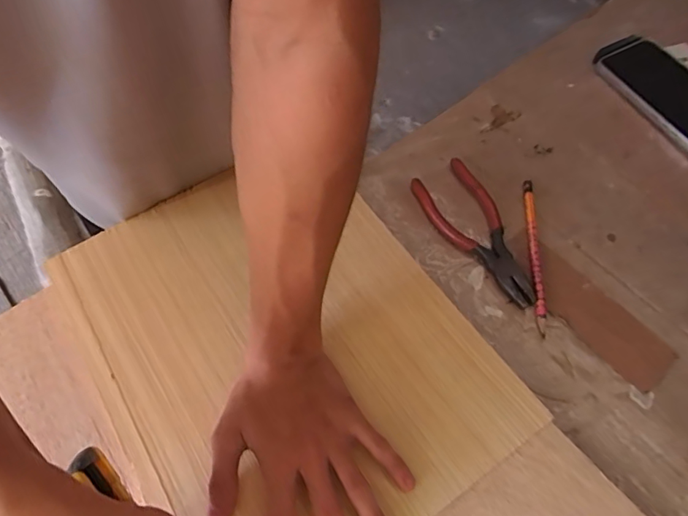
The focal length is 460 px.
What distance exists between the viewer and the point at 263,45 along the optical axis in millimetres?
204

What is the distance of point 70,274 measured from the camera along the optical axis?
0.417 metres

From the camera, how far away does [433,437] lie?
0.348 metres

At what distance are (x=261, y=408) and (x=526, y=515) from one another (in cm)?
20.0

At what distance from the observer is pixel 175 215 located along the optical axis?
449 mm

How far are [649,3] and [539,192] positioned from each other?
1.125ft

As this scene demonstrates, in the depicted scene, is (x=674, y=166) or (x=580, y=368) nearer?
(x=580, y=368)

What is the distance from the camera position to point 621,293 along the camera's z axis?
0.403m

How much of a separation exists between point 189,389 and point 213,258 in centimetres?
11.8

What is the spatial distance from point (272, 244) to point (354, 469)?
16.8 cm

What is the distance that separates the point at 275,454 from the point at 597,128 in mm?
457

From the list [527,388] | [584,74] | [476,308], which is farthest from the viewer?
[584,74]

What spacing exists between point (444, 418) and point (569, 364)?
4.54 inches

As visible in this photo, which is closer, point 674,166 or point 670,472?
point 670,472

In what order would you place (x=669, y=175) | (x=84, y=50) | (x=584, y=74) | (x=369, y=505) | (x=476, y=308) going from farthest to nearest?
(x=584, y=74), (x=669, y=175), (x=476, y=308), (x=369, y=505), (x=84, y=50)

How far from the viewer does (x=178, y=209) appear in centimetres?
45.2

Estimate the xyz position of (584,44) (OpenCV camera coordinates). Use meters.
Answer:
(0.287, -0.255, 0.553)

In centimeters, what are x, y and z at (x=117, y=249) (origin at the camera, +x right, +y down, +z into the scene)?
(-20.9, -0.8, 42.8)

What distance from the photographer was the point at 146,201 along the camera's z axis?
430 millimetres

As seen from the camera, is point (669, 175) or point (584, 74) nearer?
point (669, 175)

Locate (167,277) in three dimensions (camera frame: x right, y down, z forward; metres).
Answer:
(-0.158, 0.018, 0.416)

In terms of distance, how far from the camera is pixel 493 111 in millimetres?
517

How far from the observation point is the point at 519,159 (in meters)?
0.482
